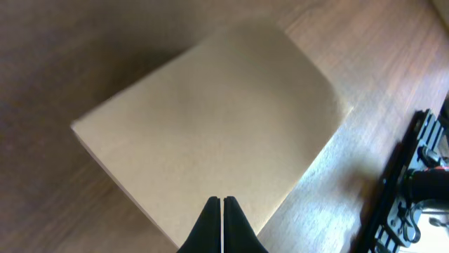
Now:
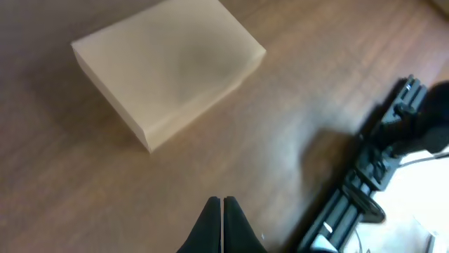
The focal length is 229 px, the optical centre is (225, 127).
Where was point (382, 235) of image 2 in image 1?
out of view
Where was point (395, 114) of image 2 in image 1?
[418, 159]
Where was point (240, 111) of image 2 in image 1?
hidden
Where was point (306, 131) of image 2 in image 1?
[338, 180]
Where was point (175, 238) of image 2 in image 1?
out of view
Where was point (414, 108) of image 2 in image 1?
[431, 146]
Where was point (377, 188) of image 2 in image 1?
[403, 244]
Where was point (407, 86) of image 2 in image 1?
[425, 123]
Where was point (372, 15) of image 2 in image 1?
[396, 33]
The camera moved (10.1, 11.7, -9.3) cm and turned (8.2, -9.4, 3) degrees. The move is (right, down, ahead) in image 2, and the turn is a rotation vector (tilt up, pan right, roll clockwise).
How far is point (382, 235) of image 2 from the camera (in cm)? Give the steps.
In image 1: out of view, so can't triangulate
Depth by eye ≈ 38.5 cm
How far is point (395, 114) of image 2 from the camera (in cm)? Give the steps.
In image 1: (418, 159)
Lens distortion: small
With the camera's turn undone = (418, 159) rotated by (-8.2, 9.4, -3) degrees = (504, 189)
Parallax in x = 504 - 395 = 109 px
Pixels from centre = 504 - 225 = 279 px
Depth = (focal length × move right - pixels from centre × move ahead) / parallax = (229 × 10.1 - 279 × (-9.3)) / 109 = (2312.9 - (-2594.7)) / 109 = 4907.6 / 109 = 45.0 cm
